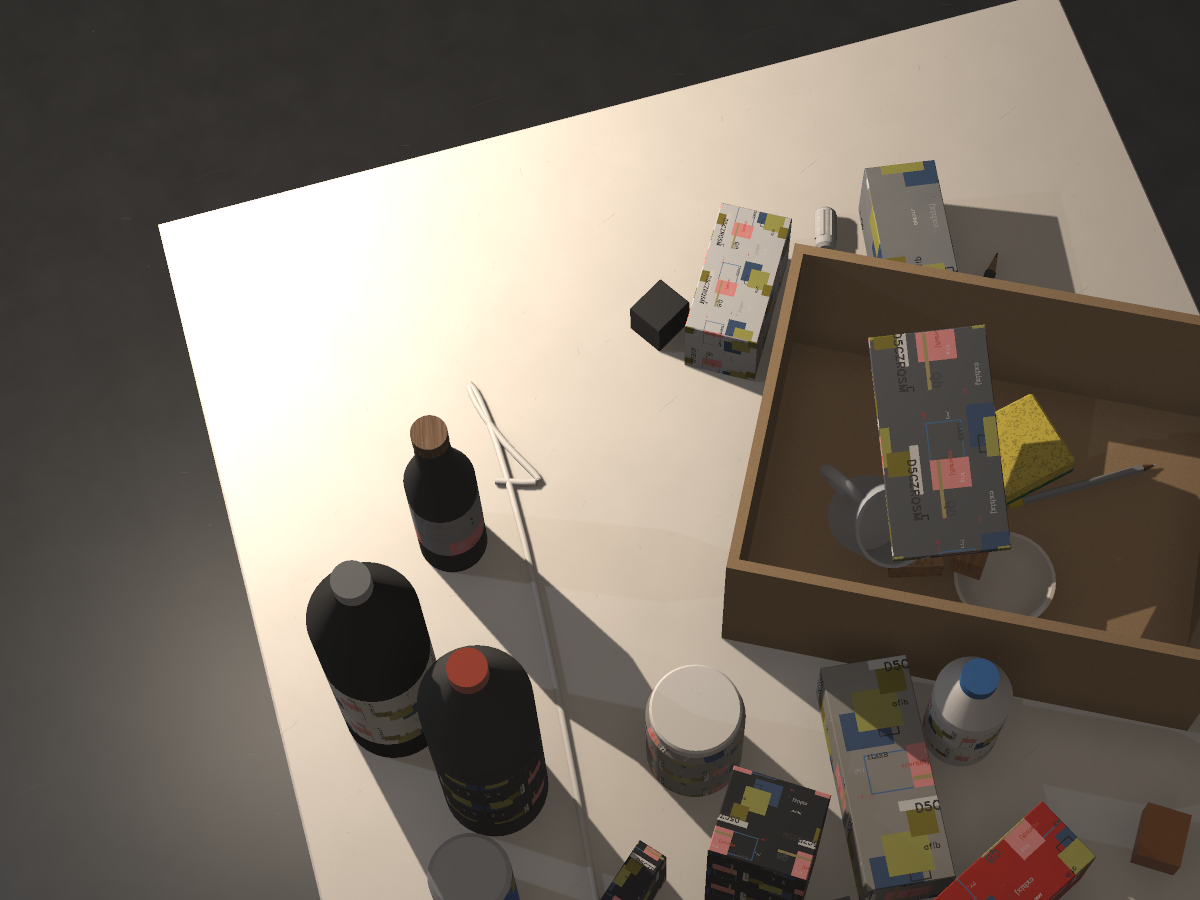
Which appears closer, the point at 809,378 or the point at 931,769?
the point at 931,769

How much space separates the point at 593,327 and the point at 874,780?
50.7cm

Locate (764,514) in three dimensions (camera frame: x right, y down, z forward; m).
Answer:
(0.145, 0.057, 2.021)

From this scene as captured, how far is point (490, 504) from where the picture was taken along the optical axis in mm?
2036

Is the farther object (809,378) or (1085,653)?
(809,378)

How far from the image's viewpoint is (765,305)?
6.631ft

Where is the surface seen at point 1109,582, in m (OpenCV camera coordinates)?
(0.441, 0.115, 1.987)

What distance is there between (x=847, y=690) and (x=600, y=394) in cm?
37.2

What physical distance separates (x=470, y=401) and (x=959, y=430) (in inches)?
18.16

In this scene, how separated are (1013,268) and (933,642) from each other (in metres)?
0.42

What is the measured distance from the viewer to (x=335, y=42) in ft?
10.07

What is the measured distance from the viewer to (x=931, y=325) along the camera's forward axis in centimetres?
200.2

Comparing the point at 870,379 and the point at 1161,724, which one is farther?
the point at 870,379

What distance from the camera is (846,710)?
6.175 ft

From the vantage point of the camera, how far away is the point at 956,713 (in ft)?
6.01

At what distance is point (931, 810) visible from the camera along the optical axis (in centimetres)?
184.6

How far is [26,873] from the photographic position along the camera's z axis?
8.604ft
